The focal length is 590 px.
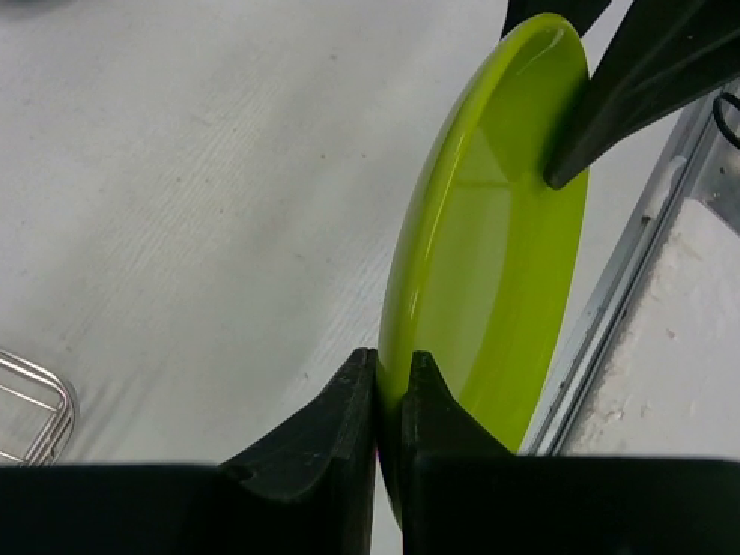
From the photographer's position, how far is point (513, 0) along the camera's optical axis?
185 millimetres

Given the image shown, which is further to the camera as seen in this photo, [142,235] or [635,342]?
[635,342]

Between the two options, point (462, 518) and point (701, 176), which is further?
point (701, 176)

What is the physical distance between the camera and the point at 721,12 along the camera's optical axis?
0.170m

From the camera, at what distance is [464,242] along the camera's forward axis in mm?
187

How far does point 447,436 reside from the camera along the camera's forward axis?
89mm

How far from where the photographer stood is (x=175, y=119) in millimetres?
379

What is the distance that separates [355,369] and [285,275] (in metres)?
0.264

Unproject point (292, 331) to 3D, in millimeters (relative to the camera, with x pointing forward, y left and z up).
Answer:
(385, 50, -35)

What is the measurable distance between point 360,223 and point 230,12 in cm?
16.1

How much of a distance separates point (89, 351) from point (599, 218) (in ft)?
1.253

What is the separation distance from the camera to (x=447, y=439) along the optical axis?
3.44 inches

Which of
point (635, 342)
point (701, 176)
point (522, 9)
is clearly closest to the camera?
point (522, 9)

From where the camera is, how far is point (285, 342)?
383 millimetres

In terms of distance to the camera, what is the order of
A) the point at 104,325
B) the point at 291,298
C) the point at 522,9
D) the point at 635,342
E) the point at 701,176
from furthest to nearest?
1. the point at 701,176
2. the point at 635,342
3. the point at 291,298
4. the point at 104,325
5. the point at 522,9

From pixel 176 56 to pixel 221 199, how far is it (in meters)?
0.094

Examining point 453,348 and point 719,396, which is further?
point 719,396

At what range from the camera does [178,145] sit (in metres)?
0.378

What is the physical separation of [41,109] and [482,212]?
29.1cm

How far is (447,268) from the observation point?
0.183 meters

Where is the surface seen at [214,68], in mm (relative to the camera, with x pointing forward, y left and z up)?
(391, 99, 134)

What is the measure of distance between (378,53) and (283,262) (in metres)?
0.168

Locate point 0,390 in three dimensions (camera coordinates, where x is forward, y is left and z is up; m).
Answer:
(0.333, 0.202, -0.062)
